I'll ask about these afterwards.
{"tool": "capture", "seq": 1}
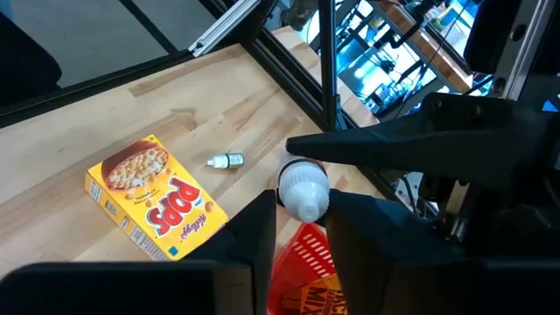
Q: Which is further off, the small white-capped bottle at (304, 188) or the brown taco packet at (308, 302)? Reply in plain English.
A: For the small white-capped bottle at (304, 188) versus the brown taco packet at (308, 302), the deeper object is the brown taco packet.
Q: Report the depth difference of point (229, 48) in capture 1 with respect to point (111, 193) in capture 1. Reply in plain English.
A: Measured from the camera, point (229, 48) in capture 1 sits behind point (111, 193) in capture 1 by 0.254 meters.
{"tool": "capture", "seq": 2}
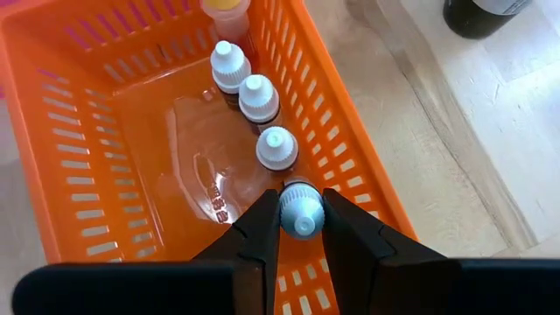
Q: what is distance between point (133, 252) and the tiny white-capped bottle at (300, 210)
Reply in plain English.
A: From point (133, 252) to the tiny white-capped bottle at (300, 210) it is 0.084 meters.
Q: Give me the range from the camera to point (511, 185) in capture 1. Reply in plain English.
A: In camera coordinates, point (511, 185) in capture 1 has a depth of 0.100 meters.
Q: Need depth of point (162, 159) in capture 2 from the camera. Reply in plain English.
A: Along the camera's viewing axis, point (162, 159) in capture 2 is 0.152 meters out.
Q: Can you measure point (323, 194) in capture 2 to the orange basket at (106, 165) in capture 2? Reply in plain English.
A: The direct distance between point (323, 194) in capture 2 and the orange basket at (106, 165) in capture 2 works out to 0.100 meters.
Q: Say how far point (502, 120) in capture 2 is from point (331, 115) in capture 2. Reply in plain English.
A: The distance of point (502, 120) in capture 2 from point (331, 115) in capture 2 is about 0.115 meters.
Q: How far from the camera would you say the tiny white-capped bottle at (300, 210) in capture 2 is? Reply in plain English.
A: The camera sees the tiny white-capped bottle at (300, 210) in capture 2 at a depth of 0.087 meters.
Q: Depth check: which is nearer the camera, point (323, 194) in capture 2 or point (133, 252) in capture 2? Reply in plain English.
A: Comparing how far point (323, 194) in capture 2 and point (133, 252) in capture 2 are from the camera, the nearer is point (323, 194) in capture 2.
